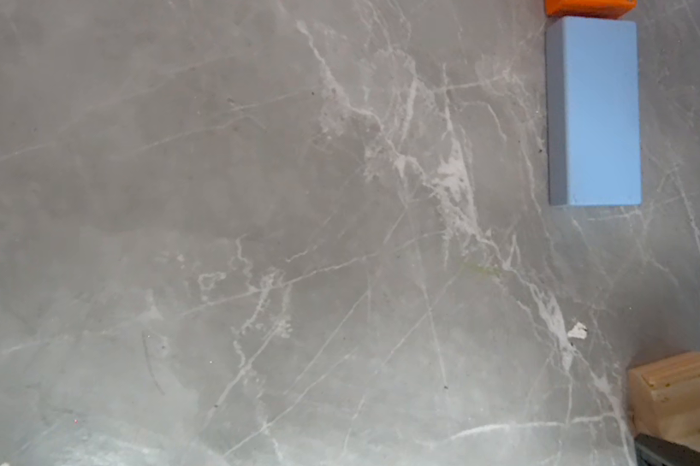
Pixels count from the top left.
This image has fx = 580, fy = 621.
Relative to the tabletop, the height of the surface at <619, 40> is 0.6 inches.
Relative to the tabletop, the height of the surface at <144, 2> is 0.0 inches.
